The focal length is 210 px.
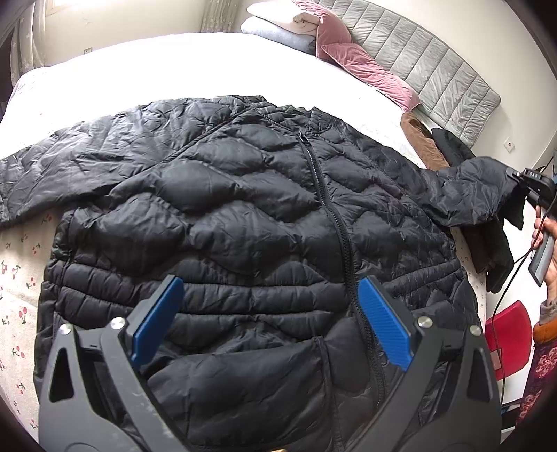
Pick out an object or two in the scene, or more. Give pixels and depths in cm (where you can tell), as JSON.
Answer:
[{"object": "black quilted puffer jacket", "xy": [244, 216], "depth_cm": 18.9}, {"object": "bed", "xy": [195, 66]}]

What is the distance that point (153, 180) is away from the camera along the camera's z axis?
0.568 ft

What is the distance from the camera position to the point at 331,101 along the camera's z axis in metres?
0.61

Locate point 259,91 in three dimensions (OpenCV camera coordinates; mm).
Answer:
(-31, -349, 501)

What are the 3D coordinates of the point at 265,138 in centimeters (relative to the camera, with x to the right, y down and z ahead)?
(-0.7, -11.5, 28.3)

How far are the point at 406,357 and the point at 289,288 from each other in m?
0.12

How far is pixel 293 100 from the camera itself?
0.52 m

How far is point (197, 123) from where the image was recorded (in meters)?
0.26

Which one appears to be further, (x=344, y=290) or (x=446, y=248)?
(x=446, y=248)

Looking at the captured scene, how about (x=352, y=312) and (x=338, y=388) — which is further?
(x=352, y=312)

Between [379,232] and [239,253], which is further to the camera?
[379,232]

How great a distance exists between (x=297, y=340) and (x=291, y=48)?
1523mm

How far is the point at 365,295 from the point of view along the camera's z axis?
0.10 metres

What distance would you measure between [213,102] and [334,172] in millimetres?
232

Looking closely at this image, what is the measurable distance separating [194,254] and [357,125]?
58.8 centimetres

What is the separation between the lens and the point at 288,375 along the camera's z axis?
0.11 metres

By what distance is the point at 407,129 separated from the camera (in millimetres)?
567

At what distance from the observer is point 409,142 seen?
57.3 cm
